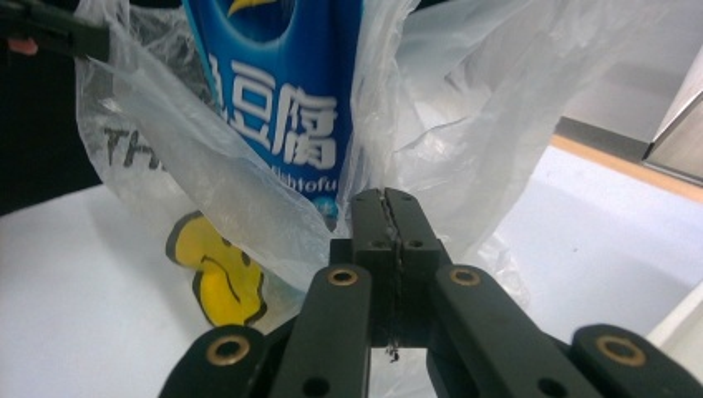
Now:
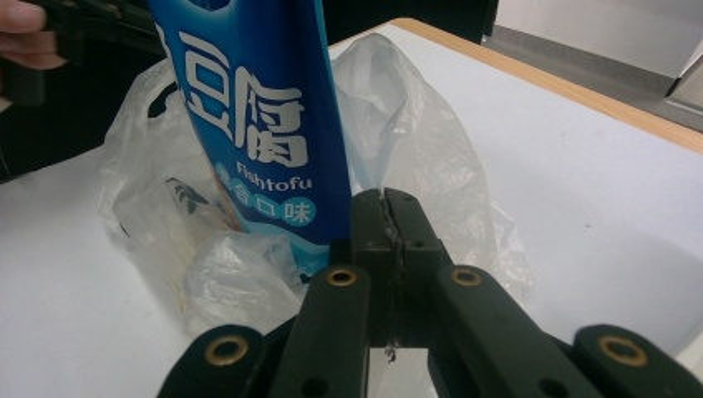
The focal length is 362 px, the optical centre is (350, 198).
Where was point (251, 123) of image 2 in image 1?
[290, 130]
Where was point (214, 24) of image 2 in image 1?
[265, 52]
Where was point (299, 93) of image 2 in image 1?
[335, 102]
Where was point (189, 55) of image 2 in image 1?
[238, 79]
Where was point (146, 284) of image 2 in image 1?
[164, 296]
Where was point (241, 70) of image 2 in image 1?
[286, 87]
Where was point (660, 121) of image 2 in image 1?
[633, 166]
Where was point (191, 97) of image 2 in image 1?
[234, 115]
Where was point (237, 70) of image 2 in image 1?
[283, 88]
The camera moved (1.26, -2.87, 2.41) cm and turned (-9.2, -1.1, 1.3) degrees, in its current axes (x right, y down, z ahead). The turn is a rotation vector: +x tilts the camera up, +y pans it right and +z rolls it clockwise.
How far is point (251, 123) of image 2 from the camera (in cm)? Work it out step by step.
Same point in image 1: (290, 130)
Lens distortion: small
With the camera's turn undone = (290, 130) rotated by (9.2, 1.1, -1.3) degrees = (292, 69)
Parallax in y = 69 - 123 = -54 px
Pixels from centre = 69 - 198 = -129 px
Depth = (focal length * move down - pixels from centre * move ahead) / parallax = (362 * (-2.87) - (-129) * 2.41) / (-54) = (-1038.94 - (-310.89)) / (-54) = -728.05 / (-54) = 13.5 cm
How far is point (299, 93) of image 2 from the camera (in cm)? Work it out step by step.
Same point in image 1: (335, 102)
Lens distortion: small
With the camera's turn undone = (335, 102) rotated by (9.2, 1.1, -1.3) degrees = (338, 37)
Parallax in y = 37 - 93 = -56 px
Pixels from centre = 37 - 198 = -161 px
Depth = (focal length * move down - pixels from centre * move ahead) / parallax = (362 * (-2.87) - (-161) * 2.41) / (-56) = (-1038.94 - (-388.01)) / (-56) = -650.93 / (-56) = 11.6 cm
